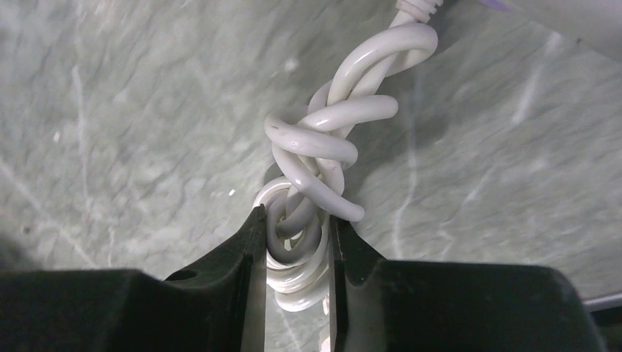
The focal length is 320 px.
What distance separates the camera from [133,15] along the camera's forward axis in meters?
0.128

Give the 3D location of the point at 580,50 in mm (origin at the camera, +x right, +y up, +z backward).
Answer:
(98, 46, -116)

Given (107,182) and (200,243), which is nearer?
(107,182)

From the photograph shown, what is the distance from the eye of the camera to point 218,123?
5.97 inches

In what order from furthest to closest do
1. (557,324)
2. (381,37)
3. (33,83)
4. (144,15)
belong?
(33,83) > (144,15) > (381,37) > (557,324)

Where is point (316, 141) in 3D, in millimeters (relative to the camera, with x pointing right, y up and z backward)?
(0, 11, -101)

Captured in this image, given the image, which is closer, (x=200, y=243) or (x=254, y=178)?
(x=254, y=178)

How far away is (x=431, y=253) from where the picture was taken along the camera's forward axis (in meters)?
0.184

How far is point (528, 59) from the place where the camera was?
0.394ft

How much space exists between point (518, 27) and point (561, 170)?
0.235ft

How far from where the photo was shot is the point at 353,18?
0.391 feet

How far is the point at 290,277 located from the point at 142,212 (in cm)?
11.2

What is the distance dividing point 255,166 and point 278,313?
0.133 metres

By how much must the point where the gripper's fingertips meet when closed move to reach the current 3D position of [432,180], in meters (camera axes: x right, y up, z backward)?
(0.062, 0.016, -0.006)

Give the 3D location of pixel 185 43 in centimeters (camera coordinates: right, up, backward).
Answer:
(-5.4, 5.4, -13.2)

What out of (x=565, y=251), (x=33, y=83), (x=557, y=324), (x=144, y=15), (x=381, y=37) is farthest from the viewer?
(x=565, y=251)

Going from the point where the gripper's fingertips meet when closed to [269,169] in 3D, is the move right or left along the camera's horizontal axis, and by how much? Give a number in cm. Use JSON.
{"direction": "left", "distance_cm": 1.8}

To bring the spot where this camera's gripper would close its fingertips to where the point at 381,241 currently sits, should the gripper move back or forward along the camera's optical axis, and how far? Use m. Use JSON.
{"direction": "forward", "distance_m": 0.034}

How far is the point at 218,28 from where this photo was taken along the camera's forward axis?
0.416ft

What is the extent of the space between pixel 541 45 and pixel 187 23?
13.6 centimetres

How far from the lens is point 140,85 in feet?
0.475

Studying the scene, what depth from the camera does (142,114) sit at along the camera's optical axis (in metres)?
0.154

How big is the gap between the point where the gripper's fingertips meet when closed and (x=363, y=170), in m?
0.036

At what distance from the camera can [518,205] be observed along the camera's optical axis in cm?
15.8

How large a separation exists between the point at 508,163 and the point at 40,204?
27.0cm

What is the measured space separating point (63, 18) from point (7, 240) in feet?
0.613

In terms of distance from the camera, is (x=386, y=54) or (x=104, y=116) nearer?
(x=386, y=54)
